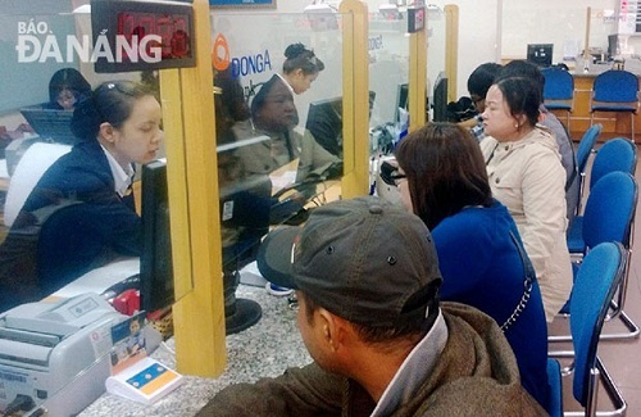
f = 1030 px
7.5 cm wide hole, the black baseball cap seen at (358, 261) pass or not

no

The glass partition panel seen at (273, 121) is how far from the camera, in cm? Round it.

276 cm

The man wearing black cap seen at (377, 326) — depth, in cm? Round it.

152 cm

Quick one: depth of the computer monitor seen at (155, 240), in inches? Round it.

74 in

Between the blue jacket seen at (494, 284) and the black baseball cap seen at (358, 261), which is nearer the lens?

the black baseball cap

